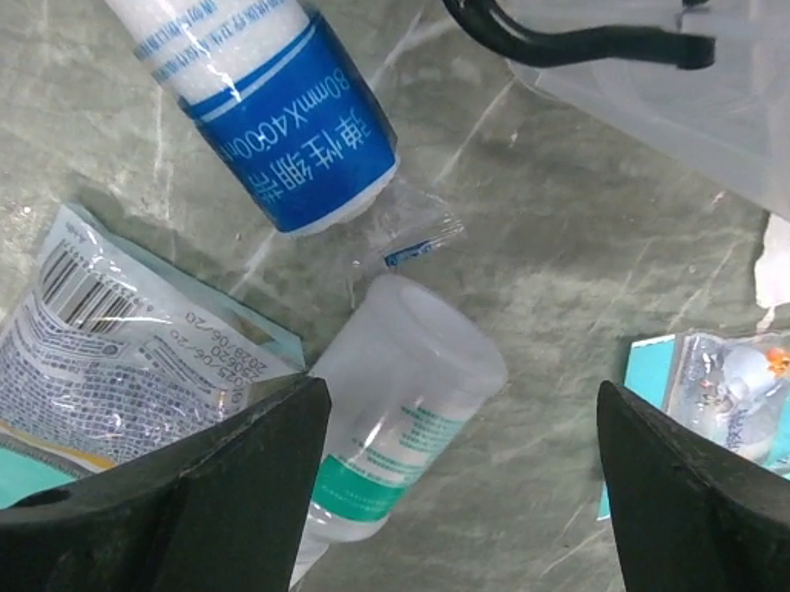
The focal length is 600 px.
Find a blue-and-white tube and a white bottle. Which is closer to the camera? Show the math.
Blue-and-white tube: pixel (260, 71), depth ≈ 11.9 cm
White bottle: pixel (410, 370), depth ≈ 14.8 cm
Depths: 11.9 < 14.8
Closer: blue-and-white tube
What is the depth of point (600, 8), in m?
0.161
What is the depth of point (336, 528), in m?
0.162
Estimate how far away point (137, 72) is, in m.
0.140
